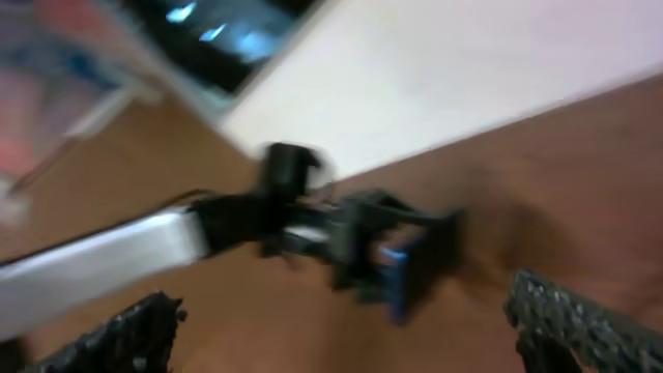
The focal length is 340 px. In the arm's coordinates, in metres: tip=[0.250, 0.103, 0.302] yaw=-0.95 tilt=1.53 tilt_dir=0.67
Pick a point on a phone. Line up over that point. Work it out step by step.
Phone: at (392, 271)
Spot straight below the gripper: below the image
Gap right in the image ≈ -0.040 m
Gap up in the image ≈ 0.138 m
Image right, in the arm's axes = (cos(yaw), sin(yaw)) = (cos(-0.95), sin(-0.95)) = (0.582, -0.813)
Image up, in the arm's axes = (-sin(yaw), cos(yaw)) = (0.813, 0.582)
Move = gap right * image right + gap up * image up = -0.040 * (0.582, -0.813) + 0.138 * (0.813, 0.582) = (0.089, 0.113) m
Goal = tip + move = (0.250, 0.103) + (0.089, 0.113) = (0.339, 0.216) m
Distance to move = sqrt(0.089^2 + 0.113^2) = 0.144 m
Lined up before the move (within 0.02 m)? 0.144 >= 0.02, so no
